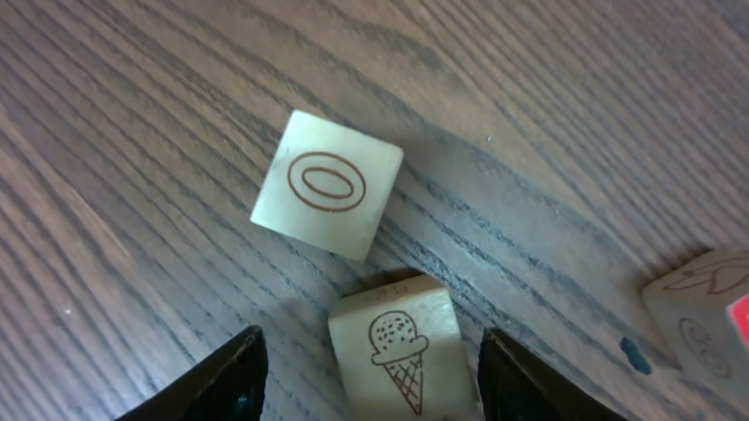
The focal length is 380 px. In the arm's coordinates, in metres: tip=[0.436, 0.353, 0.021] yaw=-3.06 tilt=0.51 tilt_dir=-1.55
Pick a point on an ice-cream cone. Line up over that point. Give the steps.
Ice-cream cone: at (398, 345)
Spot straight below the gripper: (370, 348)
Offset right in the picture: about 0.007 m
Offset up in the picture: about 0.002 m
Picture right, in the arm's axes = (cos(yaw), sin(yaw)) = (cos(-3.06), sin(-3.06)) = (-0.997, -0.082)
Picture up, in the arm's axes = (-sin(yaw), cos(yaw)) = (0.082, -0.997)
Move = offset right * picture right + offset up * picture up = 0.007 * (-0.997, -0.082) + 0.002 * (0.082, -0.997) = (-0.007, -0.003) m
Goal = tip + move = (0.436, 0.353) + (-0.007, -0.003) = (0.429, 0.350) m
Distance to move = sqrt((-0.007)^2 + (-0.003)^2) = 0.008 m
Lined up before moving (within 0.02 m)? 0.008 < 0.02, so yes
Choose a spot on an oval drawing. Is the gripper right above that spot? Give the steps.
Oval drawing: at (328, 184)
Spot straight below the gripper: (370, 348)
Offset right in the picture: about -0.011 m
Offset up in the picture: about 0.041 m
Picture right, in the arm's axes = (cos(yaw), sin(yaw)) = (cos(-3.06), sin(-3.06)) = (-0.997, -0.082)
Picture up, in the arm's axes = (-sin(yaw), cos(yaw)) = (0.082, -0.997)
Move = offset right * picture right + offset up * picture up = -0.011 * (-0.997, -0.082) + 0.041 * (0.082, -0.997) = (0.014, -0.040) m
Goal = tip + move = (0.436, 0.353) + (0.014, -0.040) = (0.450, 0.313) m
Distance to move = sqrt(0.014^2 + (-0.040)^2) = 0.042 m
Lined up (within 0.02 m)? 0.042 >= 0.02, so no
